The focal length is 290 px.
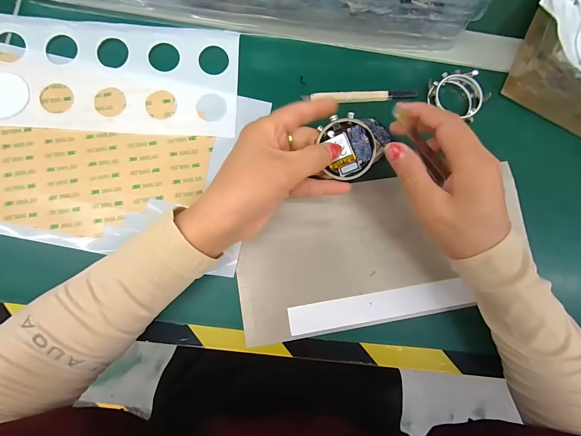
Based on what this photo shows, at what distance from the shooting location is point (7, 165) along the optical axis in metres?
0.262

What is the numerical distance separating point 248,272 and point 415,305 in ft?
0.502

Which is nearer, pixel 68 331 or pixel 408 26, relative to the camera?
pixel 68 331

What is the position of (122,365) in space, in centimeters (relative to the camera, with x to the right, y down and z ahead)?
(-55.1, 48.5, 96.7)

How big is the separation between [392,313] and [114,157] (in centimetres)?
28.9

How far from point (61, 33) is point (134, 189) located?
6.44 inches

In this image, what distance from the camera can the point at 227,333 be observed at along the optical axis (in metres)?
0.256

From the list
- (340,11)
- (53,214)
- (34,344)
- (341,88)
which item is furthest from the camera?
(341,88)

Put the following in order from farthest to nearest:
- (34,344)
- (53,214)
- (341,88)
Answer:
1. (341,88)
2. (53,214)
3. (34,344)

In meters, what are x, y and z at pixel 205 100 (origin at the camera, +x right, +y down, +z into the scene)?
(-0.081, -0.112, 0.281)

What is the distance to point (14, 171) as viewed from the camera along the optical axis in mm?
262

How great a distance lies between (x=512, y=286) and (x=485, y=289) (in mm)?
17

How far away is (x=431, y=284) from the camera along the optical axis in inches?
10.49

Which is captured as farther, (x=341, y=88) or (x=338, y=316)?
(x=341, y=88)

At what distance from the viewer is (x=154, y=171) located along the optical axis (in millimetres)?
268

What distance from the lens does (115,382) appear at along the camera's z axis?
0.951 m

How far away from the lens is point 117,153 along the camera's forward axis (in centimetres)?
26.9

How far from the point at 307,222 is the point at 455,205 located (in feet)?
0.413

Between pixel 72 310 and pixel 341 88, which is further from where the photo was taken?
pixel 341 88

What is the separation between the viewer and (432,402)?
102.6 cm

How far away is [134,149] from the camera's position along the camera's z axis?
0.270 meters

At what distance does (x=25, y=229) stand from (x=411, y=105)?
329 millimetres

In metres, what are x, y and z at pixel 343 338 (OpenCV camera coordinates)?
(0.047, 0.106, 0.260)
